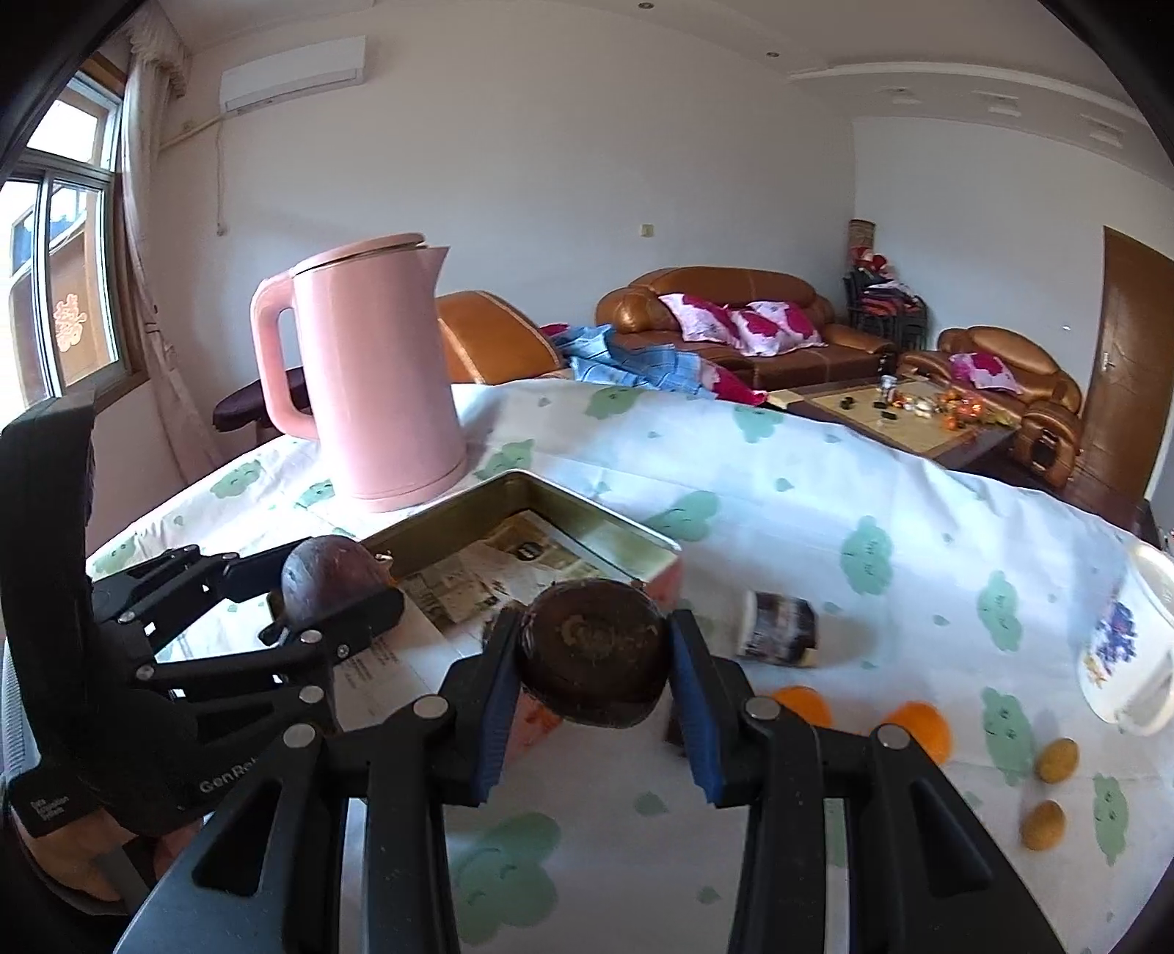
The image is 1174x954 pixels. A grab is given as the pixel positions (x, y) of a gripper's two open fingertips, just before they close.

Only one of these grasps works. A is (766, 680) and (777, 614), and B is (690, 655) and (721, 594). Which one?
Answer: A

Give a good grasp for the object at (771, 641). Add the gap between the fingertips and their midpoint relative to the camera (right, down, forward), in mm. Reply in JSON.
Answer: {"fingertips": [[716, 625], [828, 663]], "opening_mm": 68, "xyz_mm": [98, 76, 224]}

